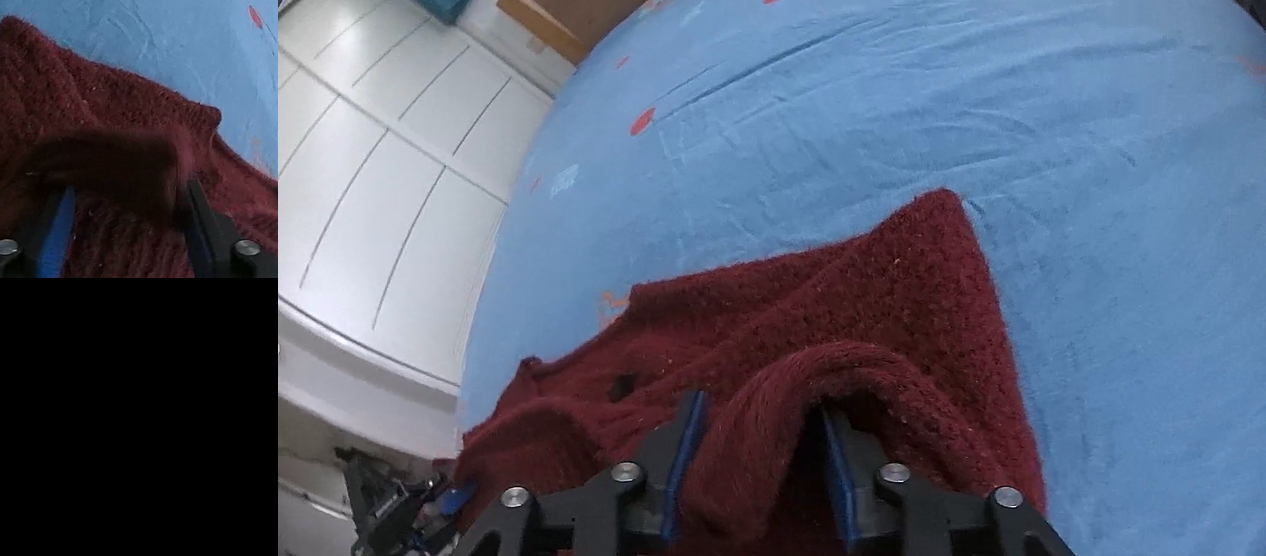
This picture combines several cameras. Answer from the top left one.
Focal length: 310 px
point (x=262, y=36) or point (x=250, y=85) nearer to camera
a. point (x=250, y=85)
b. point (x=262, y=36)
a
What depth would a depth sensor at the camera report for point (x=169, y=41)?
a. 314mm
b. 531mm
a
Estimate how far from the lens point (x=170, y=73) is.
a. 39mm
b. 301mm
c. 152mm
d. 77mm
b
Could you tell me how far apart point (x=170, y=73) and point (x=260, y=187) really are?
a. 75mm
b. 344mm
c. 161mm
c
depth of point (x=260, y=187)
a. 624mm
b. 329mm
b
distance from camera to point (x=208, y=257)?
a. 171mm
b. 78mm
b
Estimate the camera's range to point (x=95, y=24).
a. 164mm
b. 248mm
b
